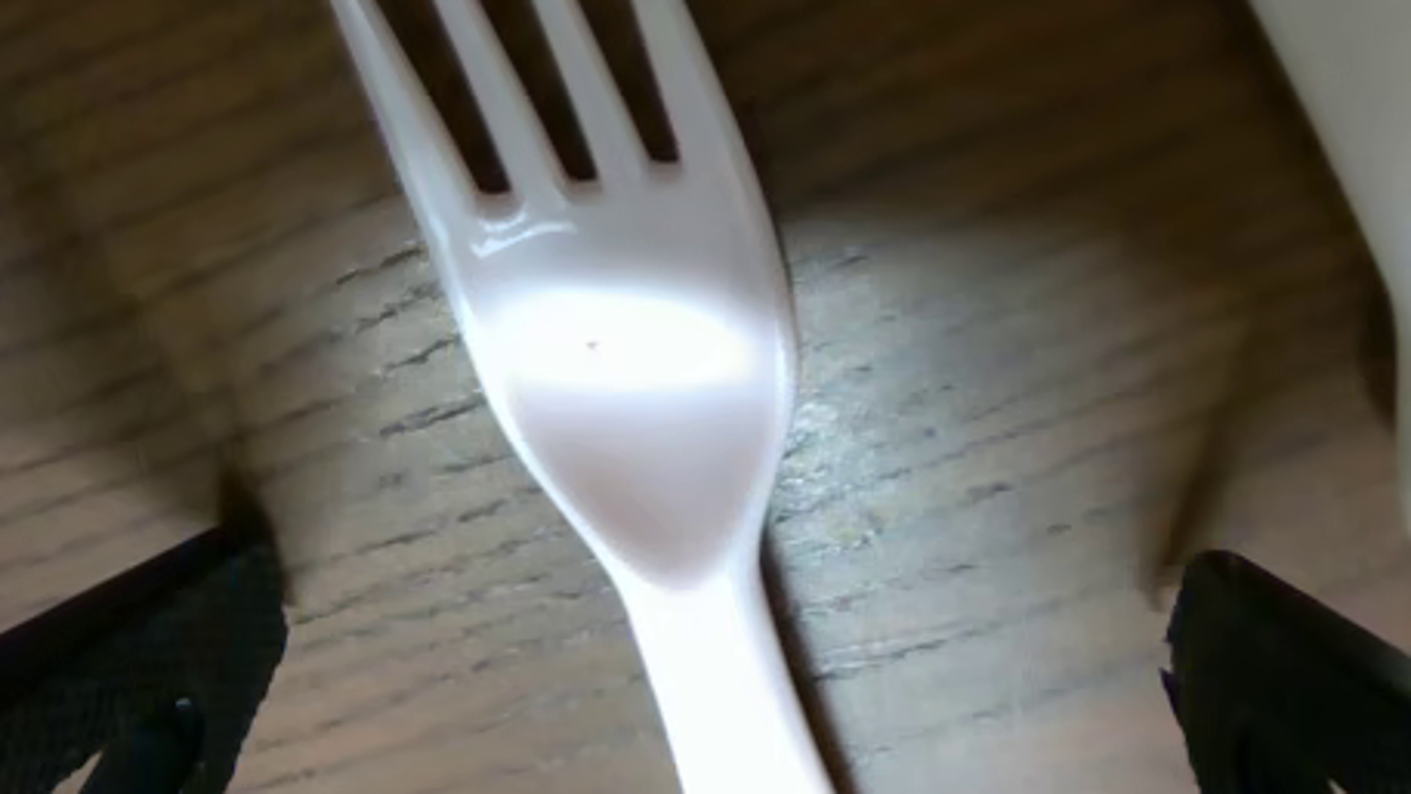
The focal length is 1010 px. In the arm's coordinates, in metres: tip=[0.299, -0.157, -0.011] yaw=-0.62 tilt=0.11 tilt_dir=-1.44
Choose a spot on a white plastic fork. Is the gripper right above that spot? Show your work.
White plastic fork: at (612, 273)
Going straight down, the gripper lands at: (714, 617)
Error right in the image ~ -0.008 m
Error up in the image ~ 0.039 m
Image right, in the arm's axes = (cos(yaw), sin(yaw)) = (cos(-0.62), sin(-0.62)) = (0.814, -0.581)
Image up, in the arm's axes = (-sin(yaw), cos(yaw)) = (0.581, 0.814)
Move = error right * image right + error up * image up = -0.008 * (0.814, -0.581) + 0.039 * (0.581, 0.814) = (0.016, 0.036) m
New position = tip + move = (0.299, -0.157) + (0.016, 0.036) = (0.315, -0.121) m
Length of the move = sqrt(0.016**2 + 0.036**2) = 0.039 m
Lined up (within 0.02 m)? 0.039 >= 0.02, so no
